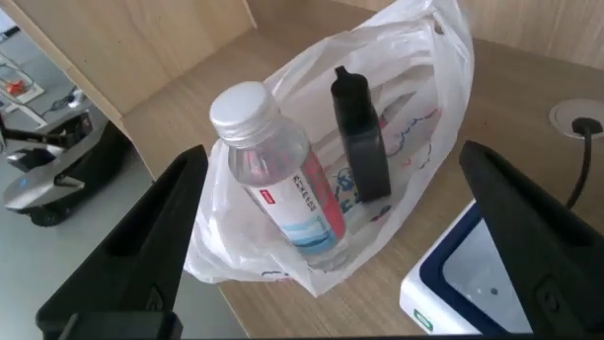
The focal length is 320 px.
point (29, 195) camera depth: 145.9 centimeters
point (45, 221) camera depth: 156.4 centimeters
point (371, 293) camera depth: 30.3 centimeters
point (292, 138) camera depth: 20.4 centimeters
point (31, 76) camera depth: 265.3 centimeters
